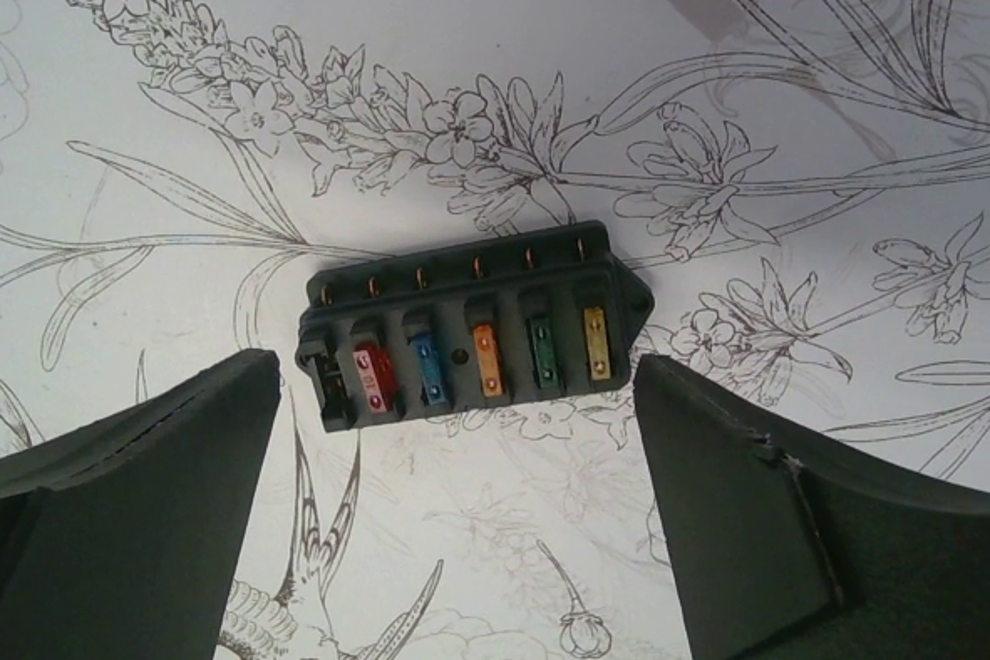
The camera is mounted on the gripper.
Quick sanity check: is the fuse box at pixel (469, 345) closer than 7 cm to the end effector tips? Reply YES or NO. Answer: YES
